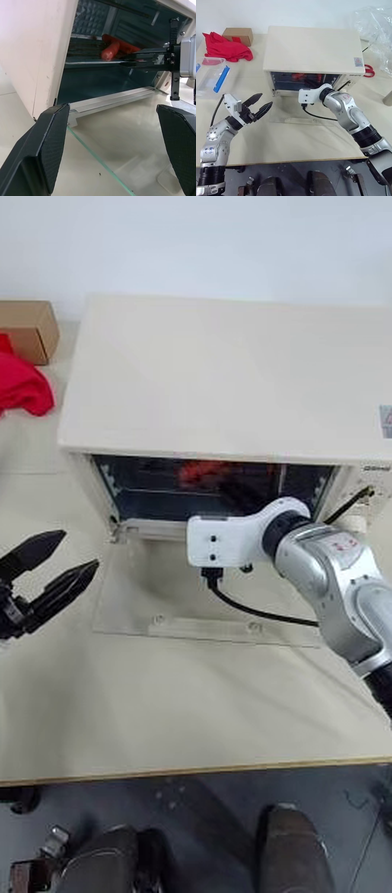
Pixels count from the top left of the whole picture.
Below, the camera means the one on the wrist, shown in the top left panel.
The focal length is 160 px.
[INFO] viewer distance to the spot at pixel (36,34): 6 in
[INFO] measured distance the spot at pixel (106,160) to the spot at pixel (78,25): 13 in
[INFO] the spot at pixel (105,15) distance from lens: 16 in
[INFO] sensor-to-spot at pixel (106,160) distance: 8 in
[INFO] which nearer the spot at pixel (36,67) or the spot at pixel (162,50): The spot at pixel (36,67)
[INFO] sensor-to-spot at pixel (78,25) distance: 16 in
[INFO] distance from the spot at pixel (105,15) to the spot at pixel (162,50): 9 in
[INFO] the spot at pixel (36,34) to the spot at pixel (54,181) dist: 6 in
